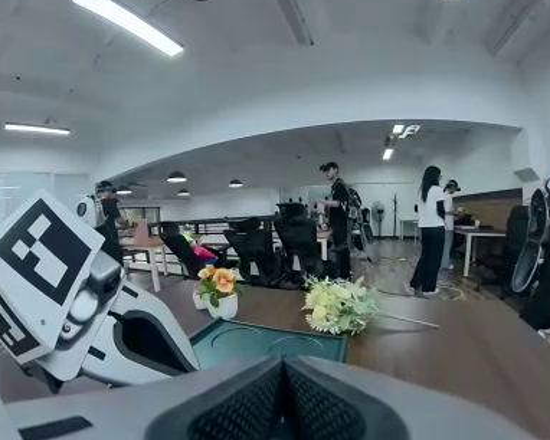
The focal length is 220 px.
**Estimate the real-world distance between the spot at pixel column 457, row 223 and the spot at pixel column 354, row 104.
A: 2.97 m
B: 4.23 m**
A

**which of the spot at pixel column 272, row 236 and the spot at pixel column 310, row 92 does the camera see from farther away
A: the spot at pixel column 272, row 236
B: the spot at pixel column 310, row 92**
B

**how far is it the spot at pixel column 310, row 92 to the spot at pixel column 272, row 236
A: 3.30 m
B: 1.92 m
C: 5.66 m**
B

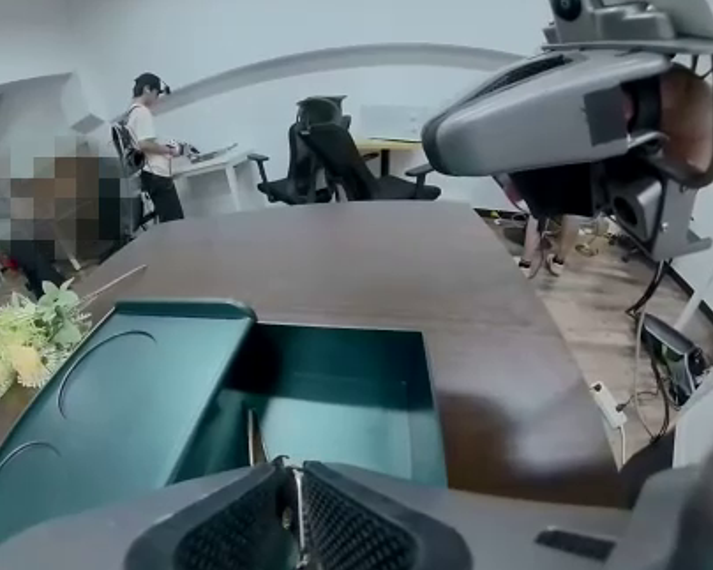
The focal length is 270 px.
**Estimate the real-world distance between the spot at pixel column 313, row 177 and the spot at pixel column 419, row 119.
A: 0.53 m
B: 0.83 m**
B

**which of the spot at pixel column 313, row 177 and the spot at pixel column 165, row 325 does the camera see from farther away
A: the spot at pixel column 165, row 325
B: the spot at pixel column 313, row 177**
B

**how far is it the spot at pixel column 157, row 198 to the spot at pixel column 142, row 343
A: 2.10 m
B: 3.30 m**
A

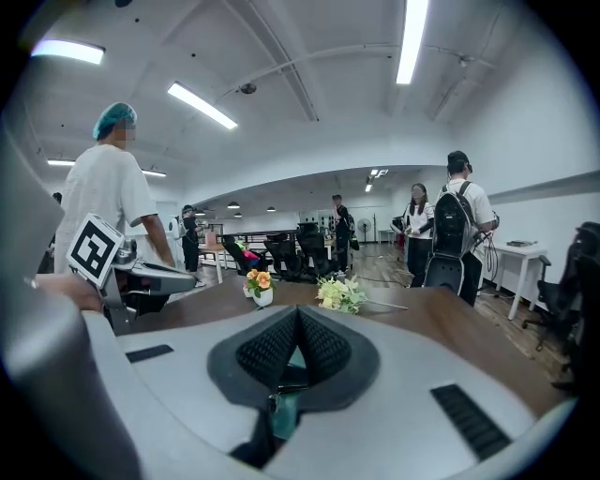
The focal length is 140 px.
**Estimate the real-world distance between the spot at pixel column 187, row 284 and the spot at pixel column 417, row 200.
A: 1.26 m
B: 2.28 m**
B

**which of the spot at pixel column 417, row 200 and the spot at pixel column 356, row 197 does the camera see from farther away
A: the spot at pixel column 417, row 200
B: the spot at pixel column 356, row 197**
B

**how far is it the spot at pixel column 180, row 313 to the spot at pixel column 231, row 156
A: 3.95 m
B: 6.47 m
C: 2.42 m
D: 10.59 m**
A

